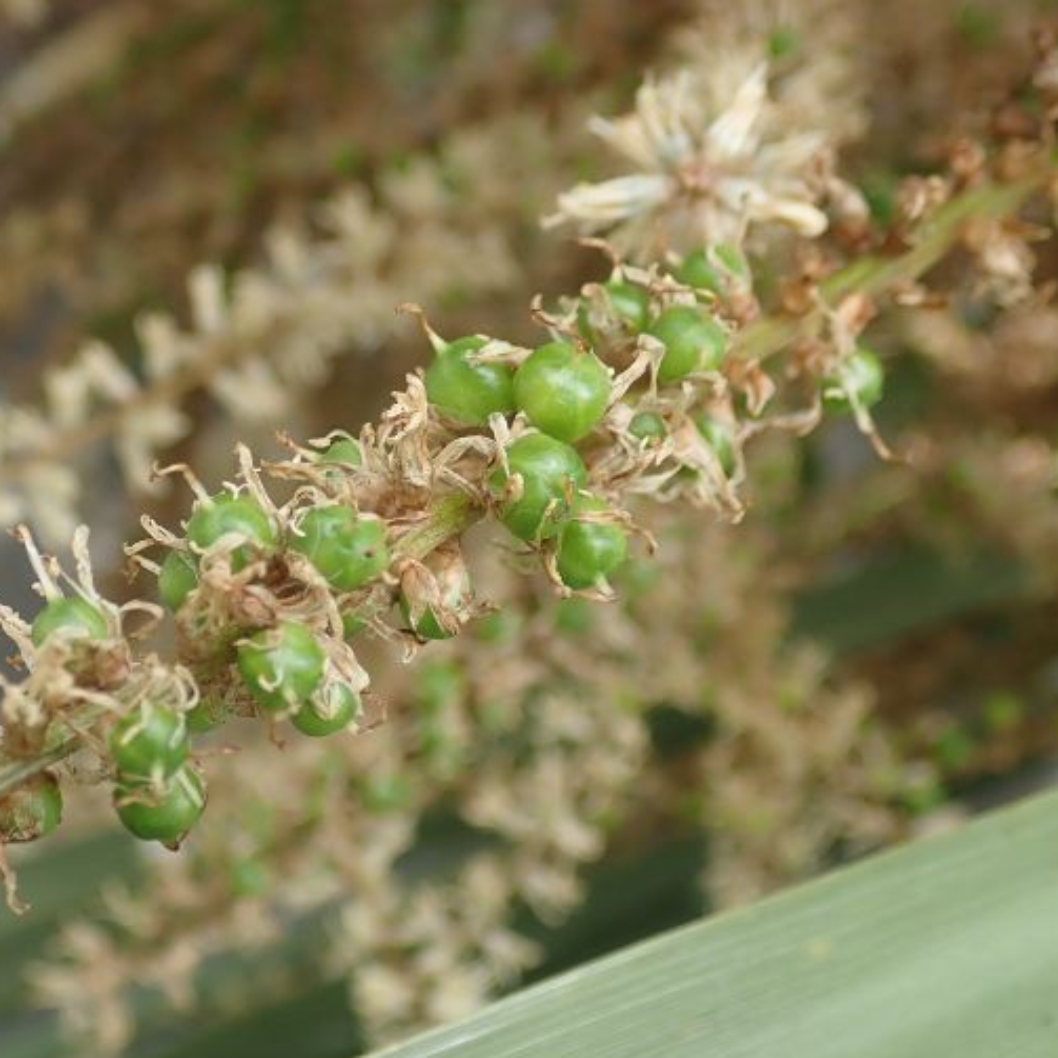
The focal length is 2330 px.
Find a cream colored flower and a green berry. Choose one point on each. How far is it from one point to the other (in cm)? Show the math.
Cream colored flower: pixel (699, 169), depth ≈ 11.7 cm
Green berry: pixel (537, 486), depth ≈ 9.6 cm
Difference across the image ≈ 2.0 cm
Depth difference = 11.7 - 9.6 = 2.1 cm
Total distance = √(difference across the image² + depth difference²) = √(2.0² + 2.1²) = 2.9 cm
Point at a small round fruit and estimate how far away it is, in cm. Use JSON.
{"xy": [562, 390], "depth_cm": 9.8}
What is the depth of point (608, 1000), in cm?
10.8
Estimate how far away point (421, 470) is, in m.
0.099
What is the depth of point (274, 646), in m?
0.093
